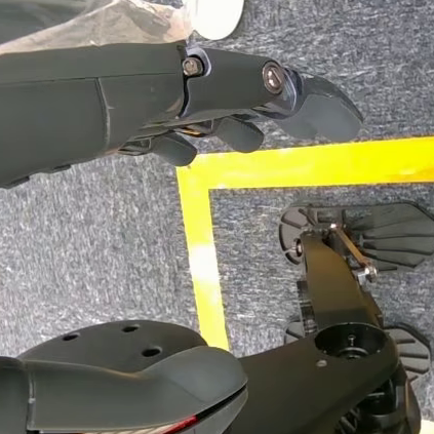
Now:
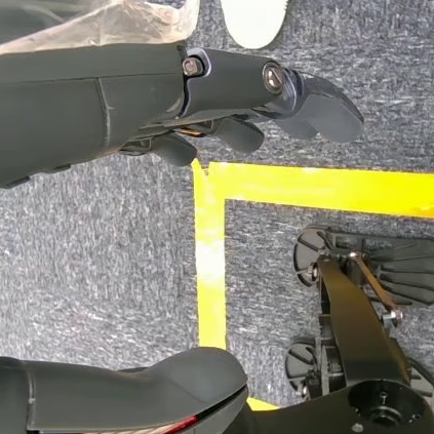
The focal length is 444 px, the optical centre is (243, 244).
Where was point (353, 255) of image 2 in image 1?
[333, 227]
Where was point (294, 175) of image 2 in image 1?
[271, 158]
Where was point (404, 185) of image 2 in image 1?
[376, 153]
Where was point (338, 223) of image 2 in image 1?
[318, 198]
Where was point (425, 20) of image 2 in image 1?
out of view
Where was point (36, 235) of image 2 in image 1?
[34, 248]
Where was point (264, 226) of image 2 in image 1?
[248, 211]
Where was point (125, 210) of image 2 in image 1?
[116, 213]
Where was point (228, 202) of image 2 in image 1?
[212, 192]
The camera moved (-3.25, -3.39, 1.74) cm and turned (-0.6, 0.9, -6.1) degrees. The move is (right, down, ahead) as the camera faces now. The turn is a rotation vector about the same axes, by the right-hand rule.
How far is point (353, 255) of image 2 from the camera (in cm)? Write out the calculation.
Match in image 1: (333, 227)
Lens distortion: small
With the camera's turn undone = (333, 227) rotated by (0.6, -0.9, 6.1) degrees = (327, 232)
Shift in x = 327 - 353 = -26 px
Pixels from centre = 327 - 243 = 84 px
Depth = (focal length * move right - pixels from centre * move ahead) / shift = (444 * (-3.25) - 84 * 1.74) / (-26) = (-1443 - 146.16) / (-26) = -1589.16 / (-26) = 61.1 cm
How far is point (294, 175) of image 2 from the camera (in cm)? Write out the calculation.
Match in image 1: (271, 158)
Lens distortion: small
With the camera's turn undone = (271, 158) rotated by (0.6, -0.9, 6.1) degrees = (273, 156)
Shift in x = 273 - 294 = -21 px
Pixels from centre = 273 - 243 = 30 px
Depth = (focal length * move right - pixels from centre * move ahead) / shift = (444 * (-3.25) - 30 * 1.74) / (-21) = (-1443 - 52.2) / (-21) = -1495.2 / (-21) = 71.2 cm
